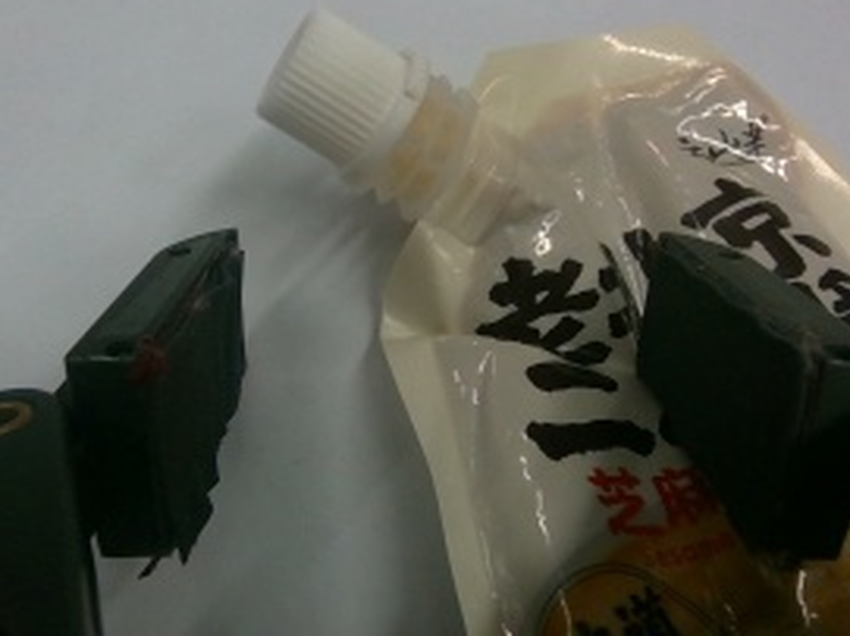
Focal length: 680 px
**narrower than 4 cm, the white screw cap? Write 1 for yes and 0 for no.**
1

